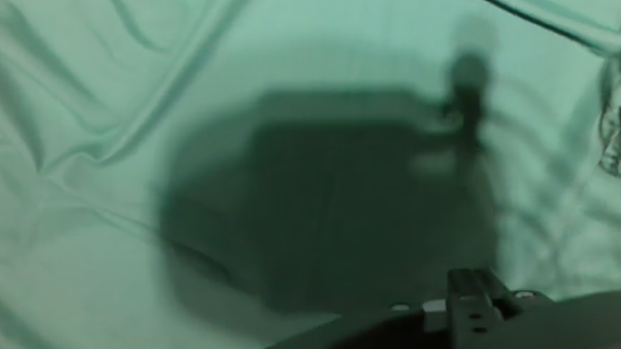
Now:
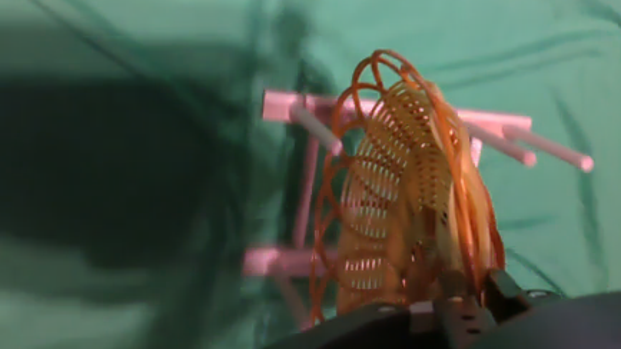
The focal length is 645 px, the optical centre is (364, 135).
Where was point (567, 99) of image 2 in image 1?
out of view
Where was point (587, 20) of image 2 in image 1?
out of view
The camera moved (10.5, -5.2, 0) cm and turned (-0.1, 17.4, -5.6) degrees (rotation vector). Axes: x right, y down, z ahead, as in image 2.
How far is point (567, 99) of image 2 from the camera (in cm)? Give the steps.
In image 1: out of view, so can't triangulate
Estimated depth ≈ 53.3 cm
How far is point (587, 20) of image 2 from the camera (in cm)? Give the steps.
In image 1: out of view, so can't triangulate
Estimated depth ≈ 51.8 cm
